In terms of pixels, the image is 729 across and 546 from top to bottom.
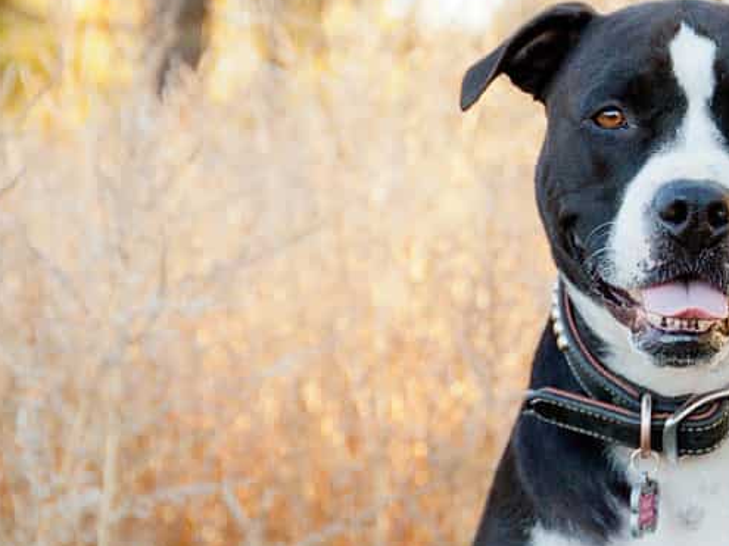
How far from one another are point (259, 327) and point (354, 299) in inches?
9.9

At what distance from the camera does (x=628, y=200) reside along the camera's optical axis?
7.25ft

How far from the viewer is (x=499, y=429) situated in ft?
11.6

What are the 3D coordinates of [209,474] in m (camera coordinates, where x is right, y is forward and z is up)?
(-0.37, 3.54, -0.49)

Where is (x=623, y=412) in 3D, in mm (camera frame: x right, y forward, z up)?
(411, 2293, -222)

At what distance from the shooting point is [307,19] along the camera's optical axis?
394cm

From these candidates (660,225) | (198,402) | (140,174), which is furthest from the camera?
(198,402)

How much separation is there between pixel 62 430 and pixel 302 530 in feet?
2.07

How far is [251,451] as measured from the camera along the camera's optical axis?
3578 mm

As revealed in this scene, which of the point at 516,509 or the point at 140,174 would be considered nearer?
the point at 516,509

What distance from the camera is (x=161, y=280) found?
8.92 feet

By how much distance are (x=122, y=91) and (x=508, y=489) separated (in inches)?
56.1

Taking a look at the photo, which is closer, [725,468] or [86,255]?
[725,468]

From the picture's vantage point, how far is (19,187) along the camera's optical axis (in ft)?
11.3

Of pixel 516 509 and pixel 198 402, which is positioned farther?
pixel 198 402

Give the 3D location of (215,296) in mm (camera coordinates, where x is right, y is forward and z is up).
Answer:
(-347, 3407, -55)

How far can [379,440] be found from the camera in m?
3.46

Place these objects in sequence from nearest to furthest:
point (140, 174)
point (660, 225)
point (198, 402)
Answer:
point (660, 225) < point (140, 174) < point (198, 402)

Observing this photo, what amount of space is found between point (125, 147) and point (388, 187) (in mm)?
900

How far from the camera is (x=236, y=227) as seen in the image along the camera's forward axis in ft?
12.2

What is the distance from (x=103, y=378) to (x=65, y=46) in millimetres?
658

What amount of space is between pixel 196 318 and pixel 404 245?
535mm

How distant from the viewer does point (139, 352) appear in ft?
10.3
